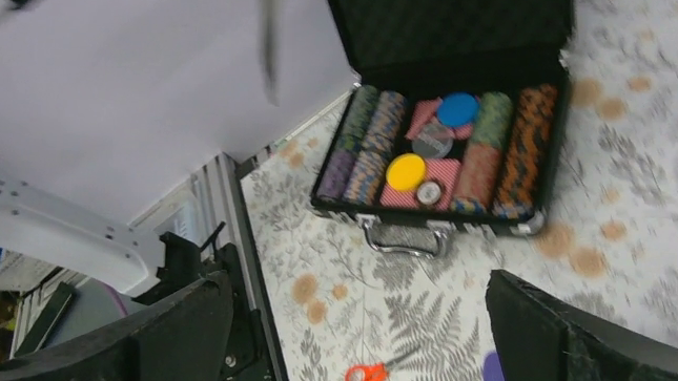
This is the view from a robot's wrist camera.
Relative to the gripper, is the kit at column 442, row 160 on the left? No
Relative to the gripper, is the floral cloth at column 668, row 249 on the left? No
find the forward offset of the scissors at column 365, row 377 from the fingertips along the gripper's axis
[m] Looks like 0.104 metres.
Along the line the hand is pointing, how far ahead of the fingertips does the kit lie? [m] Around 0.322 metres forward.
What's the forward offset of the floral cloth from the fingertips along the tool axis? [m] 0.156 metres forward.
In which direction and by how much should the end effector translate sideways to align with the scissors at column 365, row 377? [m] That's 0.005 metres to the right.
